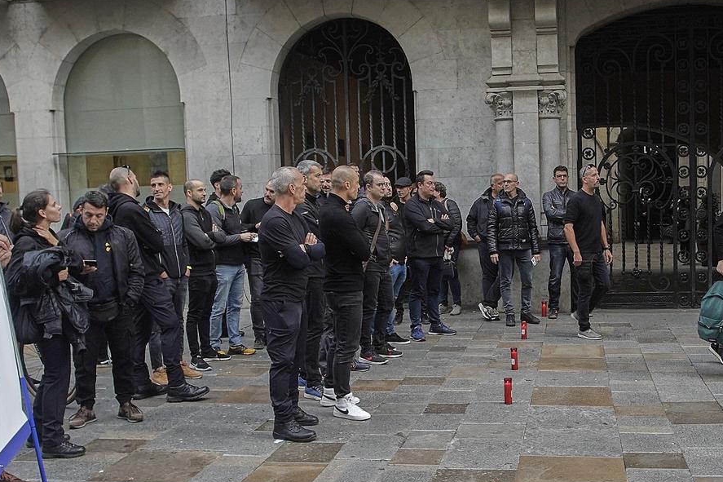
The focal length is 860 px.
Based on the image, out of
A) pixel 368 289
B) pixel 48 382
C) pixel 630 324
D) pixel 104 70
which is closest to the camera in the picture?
pixel 48 382

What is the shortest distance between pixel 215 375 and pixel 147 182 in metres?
7.17

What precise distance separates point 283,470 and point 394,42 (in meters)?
10.0

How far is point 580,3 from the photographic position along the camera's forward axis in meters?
12.9

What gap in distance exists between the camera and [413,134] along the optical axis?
14.3 m

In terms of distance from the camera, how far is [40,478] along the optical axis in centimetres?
570

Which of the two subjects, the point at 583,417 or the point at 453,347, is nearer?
the point at 583,417

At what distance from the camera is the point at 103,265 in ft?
23.5

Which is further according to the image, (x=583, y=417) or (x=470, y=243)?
(x=470, y=243)

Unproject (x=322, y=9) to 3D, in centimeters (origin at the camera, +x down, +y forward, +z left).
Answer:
(-367, 1405, 56)

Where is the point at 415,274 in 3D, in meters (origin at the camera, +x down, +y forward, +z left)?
(0.44, 11.06, -0.72)

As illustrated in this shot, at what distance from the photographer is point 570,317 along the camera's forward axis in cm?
1232

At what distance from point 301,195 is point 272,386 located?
1.48m

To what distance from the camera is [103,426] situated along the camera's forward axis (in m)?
7.23

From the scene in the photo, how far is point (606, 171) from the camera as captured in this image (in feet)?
43.8

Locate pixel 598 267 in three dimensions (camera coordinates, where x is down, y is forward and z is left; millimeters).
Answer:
(339, 10440, -2986)

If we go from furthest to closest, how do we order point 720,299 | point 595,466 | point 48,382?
point 720,299 > point 48,382 > point 595,466

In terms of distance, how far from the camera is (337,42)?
14.6 meters

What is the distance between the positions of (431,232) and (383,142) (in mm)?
3841

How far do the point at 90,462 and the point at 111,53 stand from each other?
34.9ft

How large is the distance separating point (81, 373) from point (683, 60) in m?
10.3

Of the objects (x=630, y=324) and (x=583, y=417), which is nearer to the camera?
(x=583, y=417)

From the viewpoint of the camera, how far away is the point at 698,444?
5.70 metres
